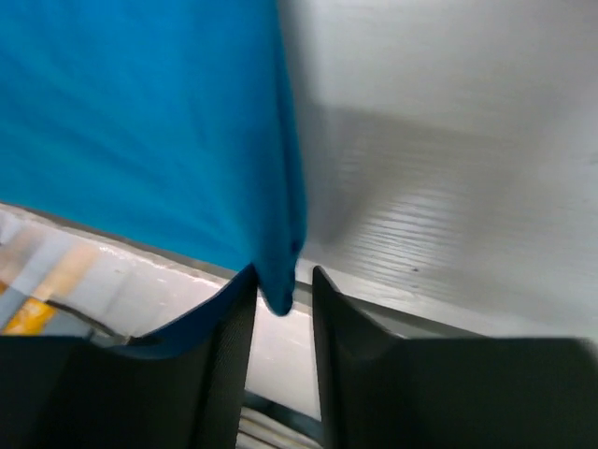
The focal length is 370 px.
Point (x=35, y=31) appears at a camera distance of 92mm.
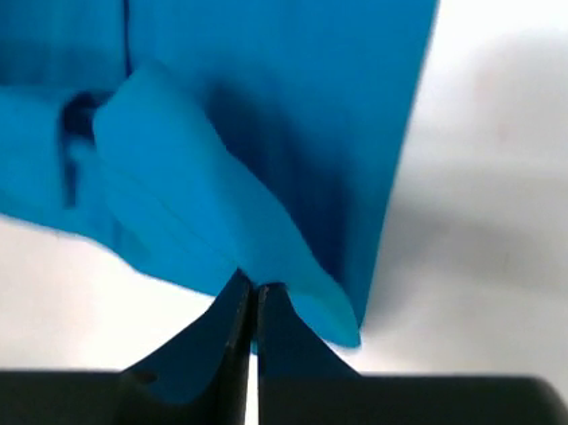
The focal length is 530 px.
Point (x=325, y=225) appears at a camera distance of 239mm.
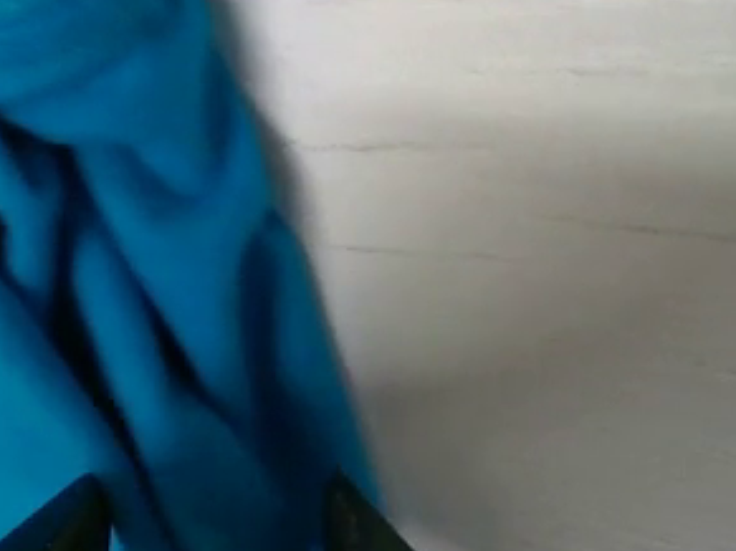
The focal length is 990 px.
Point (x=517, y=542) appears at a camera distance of 140mm.
